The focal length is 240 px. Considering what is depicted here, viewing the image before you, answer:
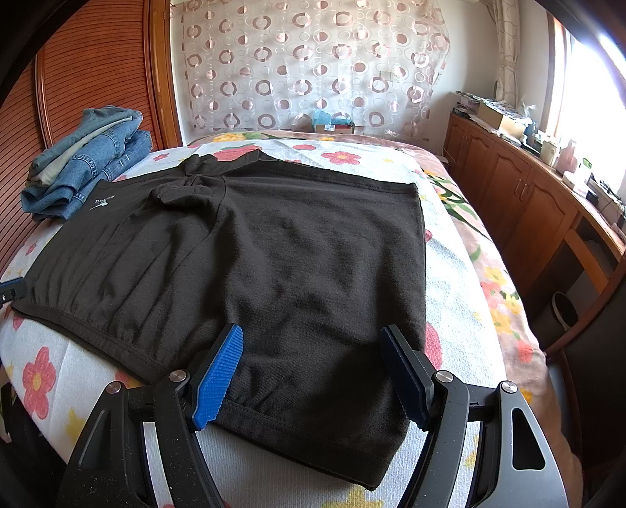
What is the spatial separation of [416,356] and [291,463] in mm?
75

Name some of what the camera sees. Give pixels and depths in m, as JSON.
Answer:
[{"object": "pants", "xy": [274, 254], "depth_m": 0.171}]

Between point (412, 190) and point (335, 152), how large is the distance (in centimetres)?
16.4

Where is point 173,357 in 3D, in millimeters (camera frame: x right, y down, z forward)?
(-76, 50, 111)

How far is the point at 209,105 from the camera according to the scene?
5.659 feet

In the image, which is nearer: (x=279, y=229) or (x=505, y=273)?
(x=279, y=229)

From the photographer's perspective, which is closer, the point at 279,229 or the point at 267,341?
the point at 267,341

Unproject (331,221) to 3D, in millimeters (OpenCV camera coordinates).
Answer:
(18, -38, 202)

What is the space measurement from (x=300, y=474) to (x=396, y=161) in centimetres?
38.7

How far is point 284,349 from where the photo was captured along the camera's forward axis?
0.120 m

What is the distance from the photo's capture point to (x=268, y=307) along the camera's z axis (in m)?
0.137

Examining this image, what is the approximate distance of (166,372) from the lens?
103 millimetres

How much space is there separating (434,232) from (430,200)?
2.45 inches

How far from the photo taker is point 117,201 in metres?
0.248

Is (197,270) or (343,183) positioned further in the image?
(343,183)

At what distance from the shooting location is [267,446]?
0.284ft

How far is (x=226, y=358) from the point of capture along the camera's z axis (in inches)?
3.71

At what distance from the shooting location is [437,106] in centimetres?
152.9
